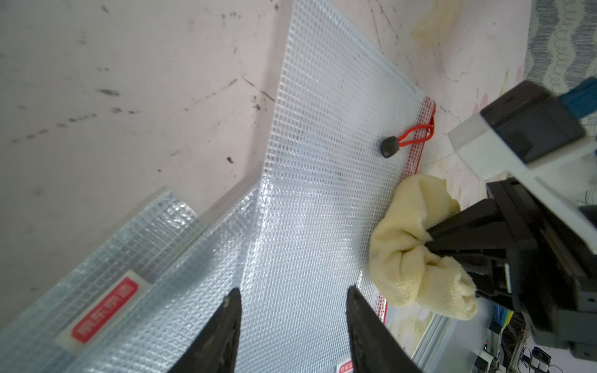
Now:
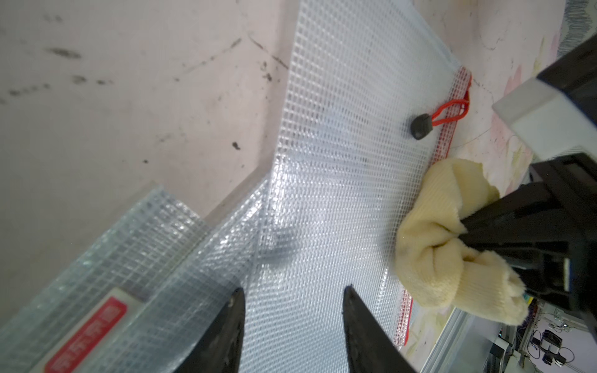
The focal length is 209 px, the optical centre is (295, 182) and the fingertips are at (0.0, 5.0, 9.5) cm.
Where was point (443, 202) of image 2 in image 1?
[409, 212]
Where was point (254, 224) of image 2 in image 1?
[244, 225]
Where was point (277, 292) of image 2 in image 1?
[263, 286]
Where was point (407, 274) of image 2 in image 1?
[378, 275]
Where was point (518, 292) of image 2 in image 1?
[469, 292]
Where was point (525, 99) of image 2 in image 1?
[465, 130]
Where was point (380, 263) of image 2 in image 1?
[356, 265]
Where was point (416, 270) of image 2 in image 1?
[384, 271]
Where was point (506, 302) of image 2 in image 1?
[456, 299]
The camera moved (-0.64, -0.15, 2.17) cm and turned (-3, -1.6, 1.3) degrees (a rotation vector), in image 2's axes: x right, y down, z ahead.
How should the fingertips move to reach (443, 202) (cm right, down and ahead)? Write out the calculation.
Same point in image 1: (409, 212)
Lens distortion: small
Without the rotation = (409, 212) rotated by (3, 1.6, -1.3) degrees = (417, 199)
Disparity in x = 417 - 443 = -26 px
Pixels from centre = 417 - 295 = 122 px
Depth = (focal length × move right - pixels from centre × move ahead) / disparity = (209 × (-0.64) - 122 × 2.17) / (-26) = (-133.76 - 264.74) / (-26) = -398.5 / (-26) = 15.3 cm
Right of the camera = (x - centre x) × depth / focal length = (443 - 295) × 15.3 / 209 = 10.8 cm
Down from the camera = (y - centre y) × depth / focal length = (202 - 182) × 15.3 / 209 = 1.5 cm
Offset = (right, down, depth) - fingertips = (10.8, 1.5, 15.3) - (0.0, 5.0, 9.5) = (10.8, -3.5, 5.8) cm
Between the fingers? no
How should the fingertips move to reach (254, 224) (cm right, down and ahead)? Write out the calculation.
Same point in image 1: (244, 225)
Lens distortion: small
Without the rotation = (244, 225) rotated by (3, 1.6, -1.3) degrees = (251, 215)
Disparity in y = 215 - 224 = -9 px, too small to triangulate
Estimated depth ≈ 9.4 cm
Right of the camera = (x - centre x) × depth / focal length = (254 - 295) × 9.4 / 209 = -1.8 cm
Down from the camera = (y - centre y) × depth / focal length = (224 - 182) × 9.4 / 209 = 1.9 cm
Offset = (right, down, depth) - fingertips = (-1.8, 1.9, 9.4) - (0.0, 5.0, 9.5) = (-1.8, -3.1, -0.1) cm
Between the fingers? no
